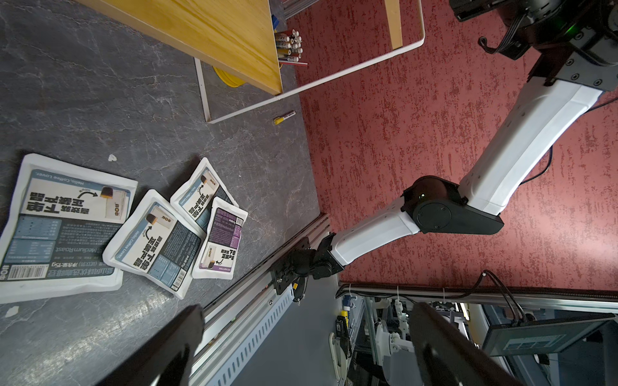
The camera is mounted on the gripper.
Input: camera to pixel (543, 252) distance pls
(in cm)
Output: about 62.1 cm
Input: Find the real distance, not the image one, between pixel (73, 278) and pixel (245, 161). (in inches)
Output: about 12.5 in
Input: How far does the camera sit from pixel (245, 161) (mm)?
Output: about 484 mm
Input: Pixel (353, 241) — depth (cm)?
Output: about 45.7 cm
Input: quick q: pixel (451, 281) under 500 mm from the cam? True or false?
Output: false
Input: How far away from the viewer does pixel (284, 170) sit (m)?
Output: about 0.625 m
